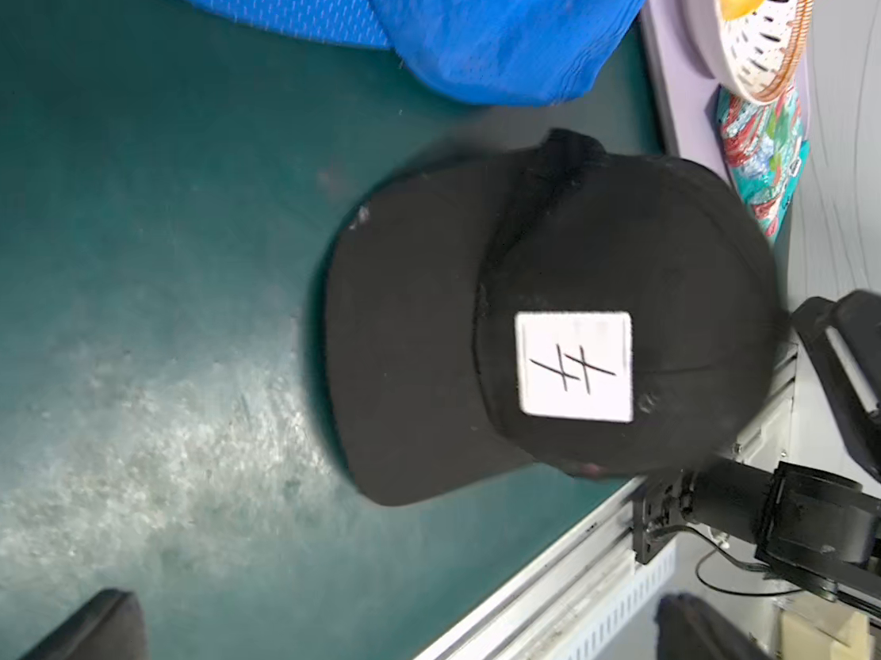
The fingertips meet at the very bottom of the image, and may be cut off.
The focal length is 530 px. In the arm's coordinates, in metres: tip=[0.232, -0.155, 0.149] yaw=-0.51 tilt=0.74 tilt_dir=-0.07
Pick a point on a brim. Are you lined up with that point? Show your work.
Brim: pixel (403, 356)
Going straight down, the gripper lands at: (158, 407)
Error right in the image: about 0.107 m
Error up in the image: about 0.006 m
Image right, in the arm's axes = (cos(yaw), sin(yaw)) = (cos(-0.51), sin(-0.51)) = (0.873, -0.488)
Image up, in the arm's axes = (-sin(yaw), cos(yaw)) = (0.488, 0.873)
Move = error right * image right + error up * image up = 0.107 * (0.873, -0.488) + 0.006 * (0.488, 0.873) = (0.096, -0.047) m
Target = tip + move = (0.232, -0.155) + (0.096, -0.047) = (0.328, -0.202) m
Distance to move = sqrt(0.096^2 + (-0.047)^2) = 0.107 m
Lined up (within 0.02 m)? 0.107 >= 0.02, so no
